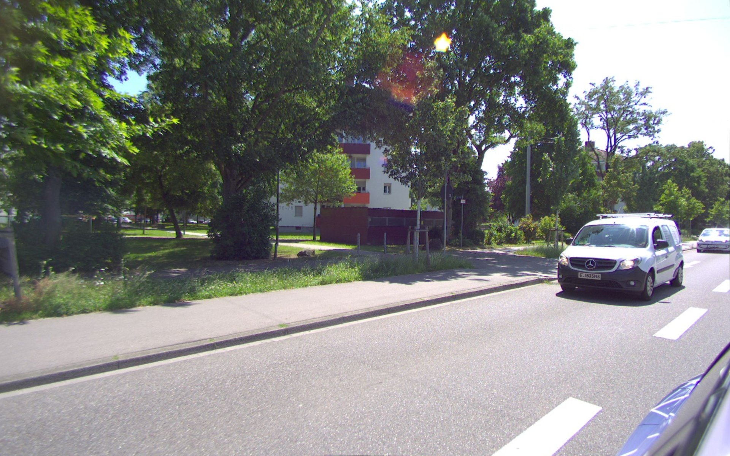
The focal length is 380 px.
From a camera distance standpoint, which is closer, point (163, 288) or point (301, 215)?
point (163, 288)

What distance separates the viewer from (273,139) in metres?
13.0

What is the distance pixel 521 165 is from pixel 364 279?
34470 millimetres

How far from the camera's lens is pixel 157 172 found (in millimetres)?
30175

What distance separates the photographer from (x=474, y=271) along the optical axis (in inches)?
439

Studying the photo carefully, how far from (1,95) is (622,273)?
1110 centimetres

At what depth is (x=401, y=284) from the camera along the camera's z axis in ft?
29.0

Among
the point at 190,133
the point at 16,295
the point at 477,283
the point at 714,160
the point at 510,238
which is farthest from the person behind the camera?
the point at 714,160

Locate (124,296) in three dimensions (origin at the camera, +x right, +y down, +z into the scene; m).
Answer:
(-4.04, 1.20, 6.45)

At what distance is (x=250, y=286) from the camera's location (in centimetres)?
770

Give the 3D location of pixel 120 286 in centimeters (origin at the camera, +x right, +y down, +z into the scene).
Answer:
(-446, 113, 703)

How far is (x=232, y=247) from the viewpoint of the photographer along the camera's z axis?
1313 centimetres

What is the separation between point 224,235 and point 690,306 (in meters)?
12.7

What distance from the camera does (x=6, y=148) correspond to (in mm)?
5911

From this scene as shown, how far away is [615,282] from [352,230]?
16405 millimetres

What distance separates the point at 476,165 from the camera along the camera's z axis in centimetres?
2394

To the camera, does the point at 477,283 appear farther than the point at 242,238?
No

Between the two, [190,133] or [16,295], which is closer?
[16,295]

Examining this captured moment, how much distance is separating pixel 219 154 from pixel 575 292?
1065 centimetres

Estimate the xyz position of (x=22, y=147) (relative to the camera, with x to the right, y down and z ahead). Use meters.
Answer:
(-5.24, -1.13, 5.85)

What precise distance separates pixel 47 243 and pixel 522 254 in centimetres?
1753

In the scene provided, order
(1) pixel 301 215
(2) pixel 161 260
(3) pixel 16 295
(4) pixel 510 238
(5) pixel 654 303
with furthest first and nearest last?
1. (1) pixel 301 215
2. (4) pixel 510 238
3. (2) pixel 161 260
4. (5) pixel 654 303
5. (3) pixel 16 295

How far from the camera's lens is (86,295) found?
6178 mm
